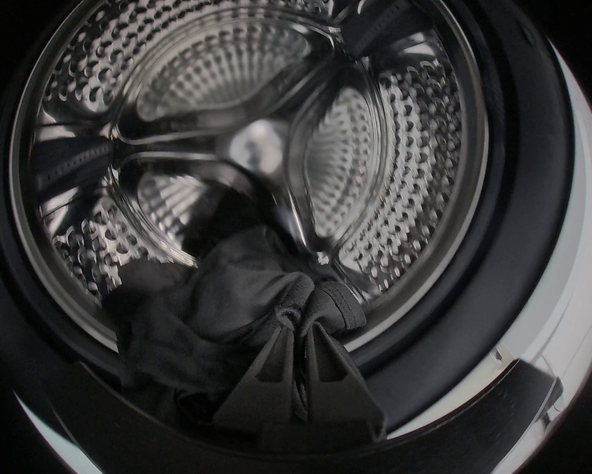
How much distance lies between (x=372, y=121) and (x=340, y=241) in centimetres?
25.4

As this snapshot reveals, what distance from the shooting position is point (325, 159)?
0.26m

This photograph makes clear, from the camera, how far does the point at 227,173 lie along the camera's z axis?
22.2 centimetres

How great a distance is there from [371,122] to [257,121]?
204 mm

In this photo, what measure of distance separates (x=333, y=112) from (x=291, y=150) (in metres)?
0.10

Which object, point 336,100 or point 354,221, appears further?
point 354,221

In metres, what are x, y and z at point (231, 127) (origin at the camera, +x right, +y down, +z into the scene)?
(-0.088, -0.150, 0.185)

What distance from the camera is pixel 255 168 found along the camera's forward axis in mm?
224

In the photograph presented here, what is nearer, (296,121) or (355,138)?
(296,121)

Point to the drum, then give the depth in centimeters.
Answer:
(259,93), 17.1 centimeters

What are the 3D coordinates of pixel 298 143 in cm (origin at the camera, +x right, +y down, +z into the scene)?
(0.4, -14.0, 21.9)

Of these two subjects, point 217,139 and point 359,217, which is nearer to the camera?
point 217,139

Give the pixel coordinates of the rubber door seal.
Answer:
(524,204)

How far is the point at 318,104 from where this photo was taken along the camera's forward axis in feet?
0.65

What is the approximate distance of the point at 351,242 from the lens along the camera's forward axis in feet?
1.11

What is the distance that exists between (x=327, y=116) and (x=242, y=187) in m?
0.18

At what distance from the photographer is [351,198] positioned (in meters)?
0.32

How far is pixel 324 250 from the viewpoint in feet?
1.15

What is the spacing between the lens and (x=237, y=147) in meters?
0.20
